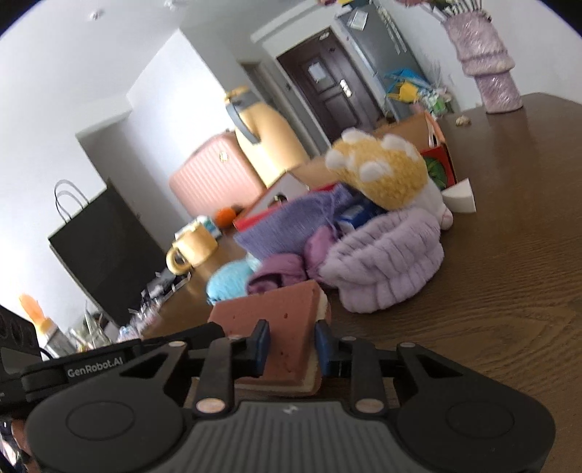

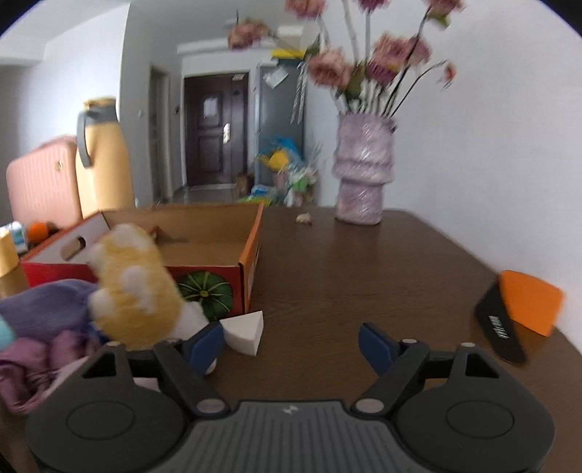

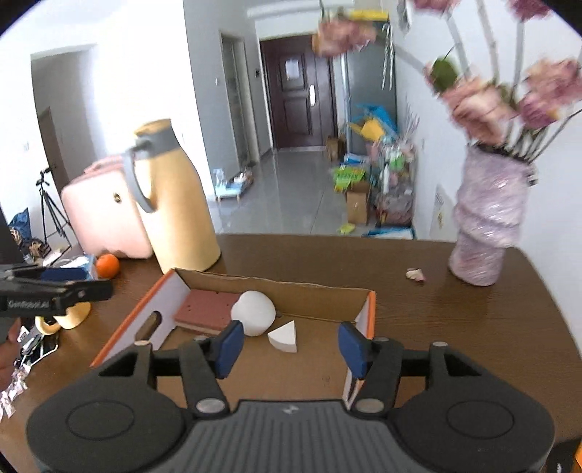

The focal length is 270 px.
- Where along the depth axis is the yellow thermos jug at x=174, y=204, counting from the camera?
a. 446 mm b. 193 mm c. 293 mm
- a. 446 mm
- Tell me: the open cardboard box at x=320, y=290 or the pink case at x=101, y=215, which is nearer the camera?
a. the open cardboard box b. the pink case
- a. the open cardboard box
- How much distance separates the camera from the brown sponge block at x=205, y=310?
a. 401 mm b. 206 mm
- a. 401 mm
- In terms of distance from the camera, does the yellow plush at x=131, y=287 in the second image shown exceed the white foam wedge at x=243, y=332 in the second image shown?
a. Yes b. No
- b. No
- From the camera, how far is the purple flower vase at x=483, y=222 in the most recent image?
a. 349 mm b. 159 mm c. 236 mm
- a. 349 mm
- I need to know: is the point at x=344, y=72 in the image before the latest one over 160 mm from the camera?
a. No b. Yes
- b. Yes
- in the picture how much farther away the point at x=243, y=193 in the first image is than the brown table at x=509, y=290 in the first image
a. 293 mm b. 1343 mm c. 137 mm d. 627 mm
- d. 627 mm
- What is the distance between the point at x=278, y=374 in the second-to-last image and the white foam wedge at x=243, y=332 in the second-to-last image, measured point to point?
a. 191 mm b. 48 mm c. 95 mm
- b. 48 mm
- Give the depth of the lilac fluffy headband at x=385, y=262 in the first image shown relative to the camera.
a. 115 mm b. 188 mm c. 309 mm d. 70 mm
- b. 188 mm
